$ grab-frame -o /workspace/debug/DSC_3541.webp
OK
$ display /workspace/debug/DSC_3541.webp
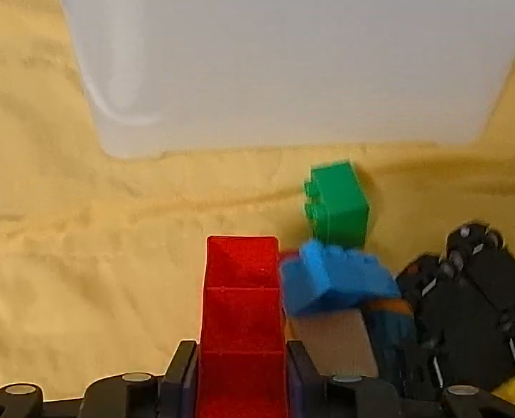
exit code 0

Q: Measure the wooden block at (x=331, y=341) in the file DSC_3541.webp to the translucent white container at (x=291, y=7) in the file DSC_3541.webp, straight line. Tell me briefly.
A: ~14.9 cm
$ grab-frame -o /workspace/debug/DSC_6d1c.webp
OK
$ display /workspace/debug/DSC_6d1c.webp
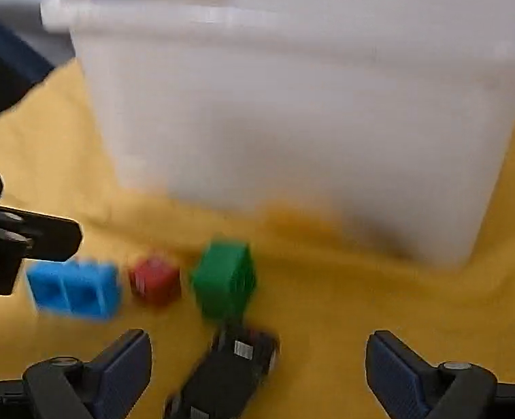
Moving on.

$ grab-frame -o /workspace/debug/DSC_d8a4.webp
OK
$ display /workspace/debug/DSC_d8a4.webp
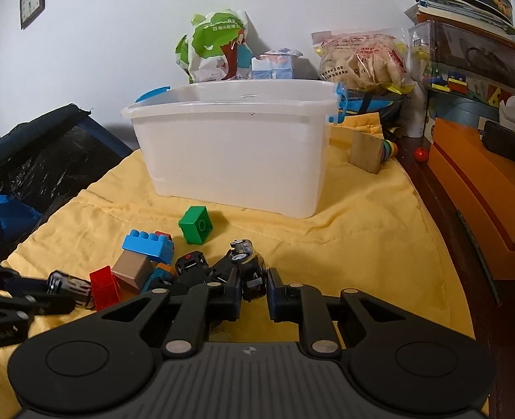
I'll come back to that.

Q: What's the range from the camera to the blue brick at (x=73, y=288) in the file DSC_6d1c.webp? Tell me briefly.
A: That's 24.3 cm.
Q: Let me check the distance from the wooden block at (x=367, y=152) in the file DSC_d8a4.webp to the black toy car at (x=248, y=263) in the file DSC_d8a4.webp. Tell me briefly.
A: 33.4 cm
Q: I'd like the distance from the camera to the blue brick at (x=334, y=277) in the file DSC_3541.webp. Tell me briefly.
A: 19.4 cm.
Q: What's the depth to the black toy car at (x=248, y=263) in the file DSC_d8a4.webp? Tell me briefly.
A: About 13.2 cm from the camera.
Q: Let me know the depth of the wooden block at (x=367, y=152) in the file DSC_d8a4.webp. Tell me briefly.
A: The depth is 38.0 cm.
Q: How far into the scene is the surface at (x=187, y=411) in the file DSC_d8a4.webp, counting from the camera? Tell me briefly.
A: I'd estimate 3.4 cm.
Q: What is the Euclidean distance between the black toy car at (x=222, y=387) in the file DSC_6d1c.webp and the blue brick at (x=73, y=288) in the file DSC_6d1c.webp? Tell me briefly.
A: roughly 9.4 cm
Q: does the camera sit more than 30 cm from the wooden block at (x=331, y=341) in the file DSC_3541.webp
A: No
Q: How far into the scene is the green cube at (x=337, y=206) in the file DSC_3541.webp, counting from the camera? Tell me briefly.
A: Depth: 23.8 cm.
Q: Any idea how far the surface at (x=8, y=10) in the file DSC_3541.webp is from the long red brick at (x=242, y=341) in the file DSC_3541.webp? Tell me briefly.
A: Roughly 41.3 cm.
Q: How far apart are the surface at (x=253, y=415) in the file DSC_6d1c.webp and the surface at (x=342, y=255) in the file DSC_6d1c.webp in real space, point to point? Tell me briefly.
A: That's roughly 10.3 cm.
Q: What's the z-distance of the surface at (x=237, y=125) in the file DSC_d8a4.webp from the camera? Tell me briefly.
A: 24.3 cm from the camera.
